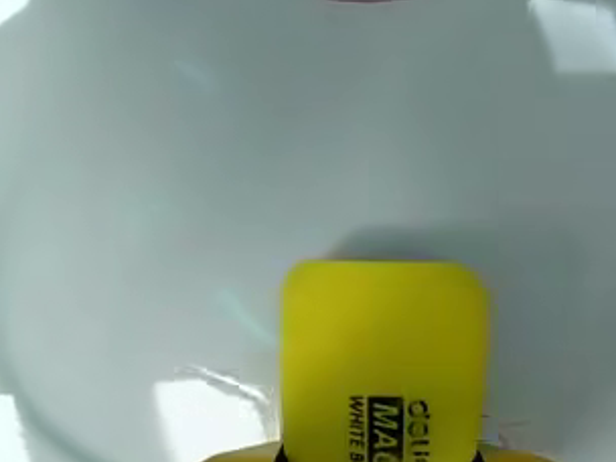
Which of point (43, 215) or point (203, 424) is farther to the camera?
point (43, 215)

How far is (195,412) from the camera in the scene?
0.13m

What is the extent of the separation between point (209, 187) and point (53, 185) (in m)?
0.07

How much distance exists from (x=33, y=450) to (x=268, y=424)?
0.11 m

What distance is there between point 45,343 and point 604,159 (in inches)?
8.41

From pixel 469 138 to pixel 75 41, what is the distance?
172mm

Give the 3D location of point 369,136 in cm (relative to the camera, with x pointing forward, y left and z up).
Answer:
(13.0, -1.9, 3.0)

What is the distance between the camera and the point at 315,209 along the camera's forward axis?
12.9cm

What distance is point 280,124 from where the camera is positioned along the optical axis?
0.14 metres

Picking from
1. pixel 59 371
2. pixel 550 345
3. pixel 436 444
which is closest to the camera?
pixel 436 444

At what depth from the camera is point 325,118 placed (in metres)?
0.13

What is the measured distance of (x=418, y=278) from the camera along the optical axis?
0.09m

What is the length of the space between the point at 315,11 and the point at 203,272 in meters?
0.10

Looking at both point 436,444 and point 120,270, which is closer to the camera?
point 436,444

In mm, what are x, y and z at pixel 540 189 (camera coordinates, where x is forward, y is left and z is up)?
(119, -71, 14)

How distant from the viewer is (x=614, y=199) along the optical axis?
114 millimetres

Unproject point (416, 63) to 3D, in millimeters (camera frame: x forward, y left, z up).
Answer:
(132, -34, 56)

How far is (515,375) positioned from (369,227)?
0.06 metres

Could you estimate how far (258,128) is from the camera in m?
0.14

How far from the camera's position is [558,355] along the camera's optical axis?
0.11 meters

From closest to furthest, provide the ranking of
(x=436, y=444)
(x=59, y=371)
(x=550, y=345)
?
(x=436, y=444) < (x=550, y=345) < (x=59, y=371)

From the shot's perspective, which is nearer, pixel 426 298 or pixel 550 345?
pixel 426 298

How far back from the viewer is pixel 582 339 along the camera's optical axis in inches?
4.29
